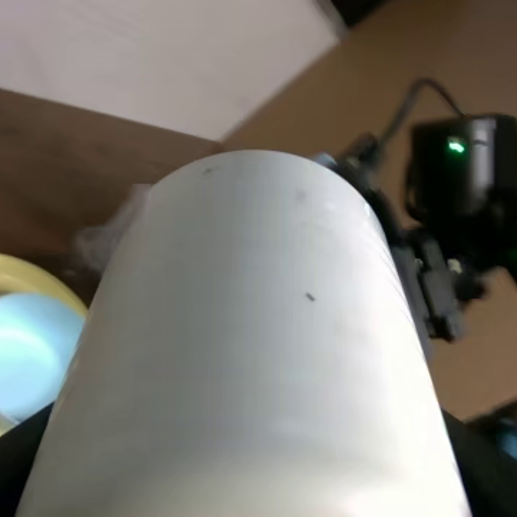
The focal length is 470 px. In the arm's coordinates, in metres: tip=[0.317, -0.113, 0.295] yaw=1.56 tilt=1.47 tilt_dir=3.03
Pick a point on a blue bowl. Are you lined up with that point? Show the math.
Blue bowl: pixel (23, 328)
Going straight down, the gripper lands at: (241, 423)
Offset right in the picture ≈ 0.015 m (measured in the arm's xy plane; from this camera angle, the point appears left of the landing spot)
Offset up in the picture ≈ 0.244 m
Picture right, in the arm's axes = (cos(yaw), sin(yaw)) = (cos(1.56), sin(1.56)) = (0.011, 1.000)
Picture up, in the arm's axes = (-sin(yaw), cos(yaw)) = (-1.000, 0.011)
Move = offset right · picture right + offset up · picture up = 0.015 · (0.011, 1.000) + 0.244 · (-1.000, 0.011) = (-0.244, 0.018) m
Target = tip + move = (0.317, -0.113) + (-0.244, 0.018) = (0.073, -0.095) m
Distance to move = √((-0.244)² + 0.018²) = 0.245 m
Lined up (within 0.02 m)? 0.245 ≥ 0.02, so no
